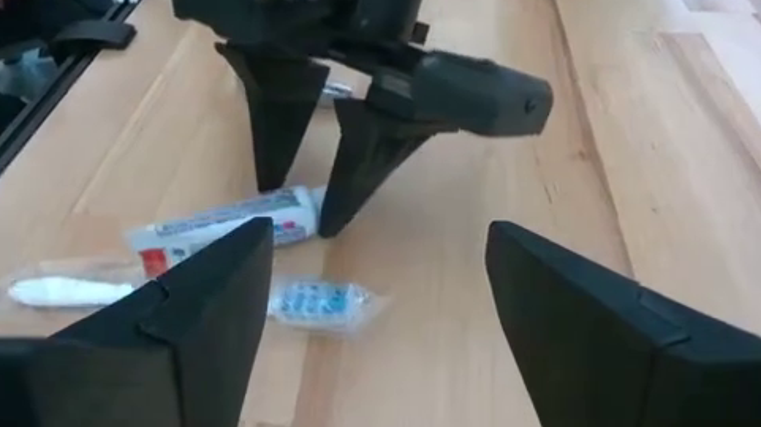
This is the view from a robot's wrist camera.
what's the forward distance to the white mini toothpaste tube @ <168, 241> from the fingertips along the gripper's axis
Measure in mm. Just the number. 110
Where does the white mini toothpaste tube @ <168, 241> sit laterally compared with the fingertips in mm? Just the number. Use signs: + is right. -90
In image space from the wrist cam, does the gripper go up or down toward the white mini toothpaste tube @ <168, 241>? down
